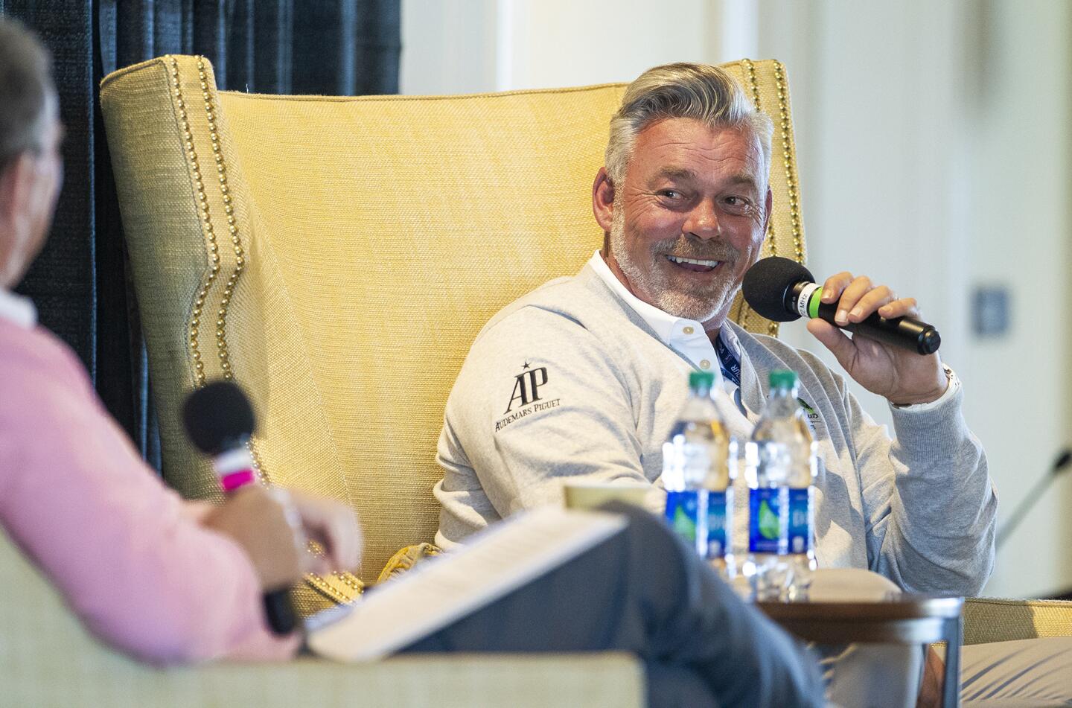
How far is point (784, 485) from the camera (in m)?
4.909
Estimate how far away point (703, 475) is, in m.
4.872
